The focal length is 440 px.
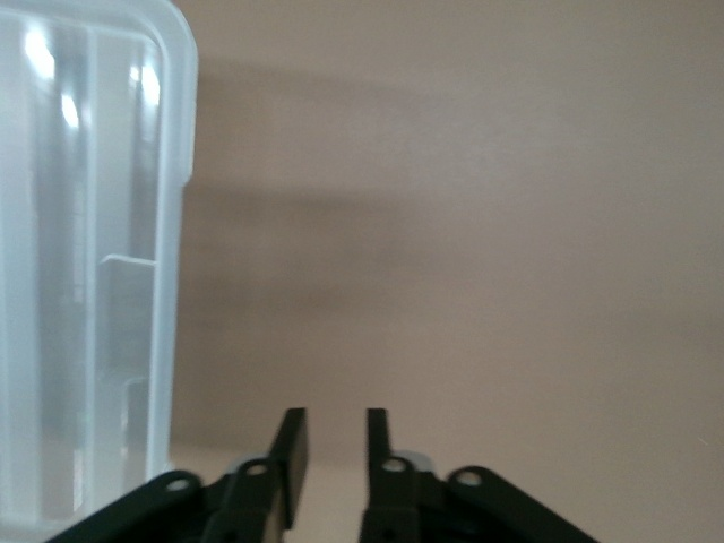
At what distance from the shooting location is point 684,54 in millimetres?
382

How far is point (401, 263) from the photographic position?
0.437m

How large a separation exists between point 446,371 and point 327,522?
0.233 meters

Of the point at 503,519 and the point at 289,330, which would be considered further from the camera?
the point at 289,330

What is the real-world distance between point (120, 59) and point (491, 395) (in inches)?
17.12

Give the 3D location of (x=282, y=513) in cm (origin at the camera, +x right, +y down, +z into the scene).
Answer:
(-2.3, 6.7, 12.2)

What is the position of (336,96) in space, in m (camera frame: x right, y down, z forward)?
(-0.026, -0.162, 0.401)

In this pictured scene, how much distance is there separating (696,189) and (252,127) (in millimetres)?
422

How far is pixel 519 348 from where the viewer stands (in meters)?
0.453

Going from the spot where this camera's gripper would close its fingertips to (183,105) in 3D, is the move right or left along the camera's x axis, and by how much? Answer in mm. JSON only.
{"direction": "left", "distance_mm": 90}

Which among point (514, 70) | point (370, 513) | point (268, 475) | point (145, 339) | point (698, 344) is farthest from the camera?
point (698, 344)

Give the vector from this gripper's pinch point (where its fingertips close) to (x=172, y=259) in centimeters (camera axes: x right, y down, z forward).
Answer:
(-10.8, -6.8, 10.5)

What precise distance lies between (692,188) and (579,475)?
0.324m

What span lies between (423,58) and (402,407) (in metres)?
0.349

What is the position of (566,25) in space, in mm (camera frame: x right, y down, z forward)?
(176, -217, 379)

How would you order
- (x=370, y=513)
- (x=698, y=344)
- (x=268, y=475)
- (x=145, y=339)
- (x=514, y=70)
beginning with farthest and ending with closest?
(x=698, y=344), (x=514, y=70), (x=145, y=339), (x=268, y=475), (x=370, y=513)

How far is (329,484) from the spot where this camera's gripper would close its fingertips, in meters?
0.382

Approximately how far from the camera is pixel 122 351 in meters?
0.311

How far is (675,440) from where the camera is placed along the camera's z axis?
47.2 cm

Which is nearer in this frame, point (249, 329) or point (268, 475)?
point (268, 475)

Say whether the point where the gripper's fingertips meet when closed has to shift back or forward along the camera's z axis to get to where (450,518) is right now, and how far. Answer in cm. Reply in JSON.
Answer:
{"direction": "back", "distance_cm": 5.9}

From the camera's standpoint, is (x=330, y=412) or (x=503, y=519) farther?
(x=330, y=412)

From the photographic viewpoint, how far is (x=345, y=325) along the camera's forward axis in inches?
17.90

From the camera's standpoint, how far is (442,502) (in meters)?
0.109

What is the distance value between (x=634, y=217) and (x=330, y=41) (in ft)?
1.078

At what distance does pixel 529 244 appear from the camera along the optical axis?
1.401ft

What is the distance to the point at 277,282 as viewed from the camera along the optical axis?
1.464ft
